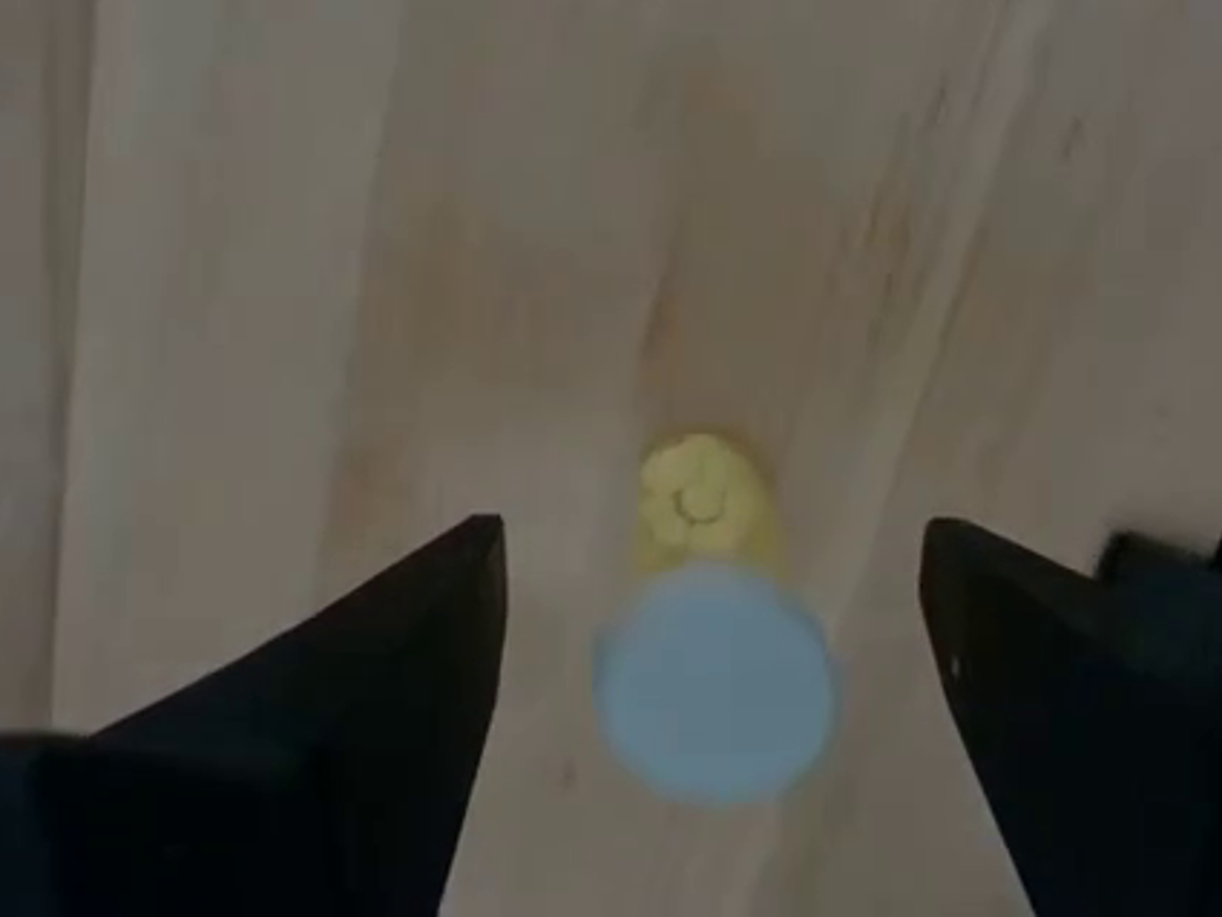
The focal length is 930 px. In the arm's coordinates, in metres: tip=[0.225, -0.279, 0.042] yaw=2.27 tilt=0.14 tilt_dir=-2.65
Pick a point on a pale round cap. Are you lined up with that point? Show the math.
Pale round cap: at (708, 674)
Spot straight below the gripper: (730, 571)
Offset right in the image ≈ -0.004 m
Offset up in the image ≈ -0.006 m
Image right, in the arm's axes = (cos(yaw), sin(yaw)) = (cos(2.27), sin(2.27)) = (-0.644, 0.765)
Image up, in the arm's axes = (-sin(yaw), cos(yaw)) = (-0.765, -0.644)
Move = offset right × image right + offset up × image up = -0.004 × (-0.644, 0.765) + (-0.006) × (-0.765, -0.644) = (0.007, 0.001) m
Goal = tip + move = (0.225, -0.279) + (0.007, 0.001) = (0.232, -0.278) m
Distance to move = √(0.007² + 0.001²) = 0.007 m
Lined up (within 0.02 m)? 0.007 < 0.02, so yes
